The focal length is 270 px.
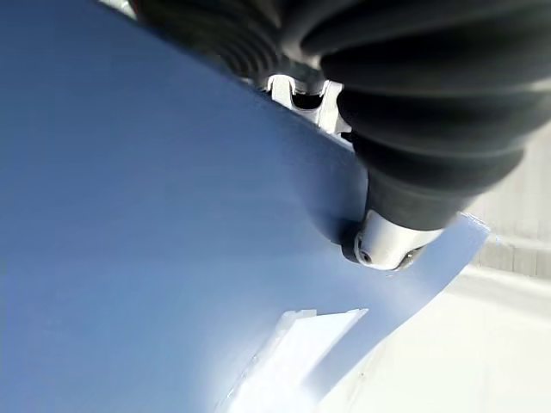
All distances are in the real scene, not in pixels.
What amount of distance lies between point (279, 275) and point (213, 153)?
67mm

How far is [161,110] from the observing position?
71 millimetres

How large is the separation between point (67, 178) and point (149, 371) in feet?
0.304

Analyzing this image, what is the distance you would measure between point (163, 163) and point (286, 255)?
66mm

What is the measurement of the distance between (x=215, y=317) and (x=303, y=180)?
7.2cm

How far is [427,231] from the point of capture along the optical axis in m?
0.088

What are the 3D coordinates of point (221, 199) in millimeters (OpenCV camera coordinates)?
(-21, -8, 91)

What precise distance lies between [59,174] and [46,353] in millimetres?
66

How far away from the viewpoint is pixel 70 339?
91 mm

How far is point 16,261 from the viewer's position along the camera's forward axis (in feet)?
0.226

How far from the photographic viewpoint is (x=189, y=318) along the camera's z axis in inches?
4.38

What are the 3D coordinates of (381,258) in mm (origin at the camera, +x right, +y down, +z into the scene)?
(40, 15, 108)

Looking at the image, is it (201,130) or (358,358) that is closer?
(201,130)

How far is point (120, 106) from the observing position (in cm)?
6.6

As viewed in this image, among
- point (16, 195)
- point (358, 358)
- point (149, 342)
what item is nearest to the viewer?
point (16, 195)

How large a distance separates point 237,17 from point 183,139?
0.107ft

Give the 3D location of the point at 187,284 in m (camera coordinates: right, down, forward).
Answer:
(-0.035, 0.023, 0.100)

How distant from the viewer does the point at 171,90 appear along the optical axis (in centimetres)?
7.0

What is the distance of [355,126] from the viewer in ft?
0.252

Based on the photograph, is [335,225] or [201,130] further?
[335,225]

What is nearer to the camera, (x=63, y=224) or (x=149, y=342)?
(x=63, y=224)

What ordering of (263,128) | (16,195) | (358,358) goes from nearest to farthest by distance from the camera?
(16,195) < (263,128) < (358,358)

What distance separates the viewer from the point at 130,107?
0.067 m
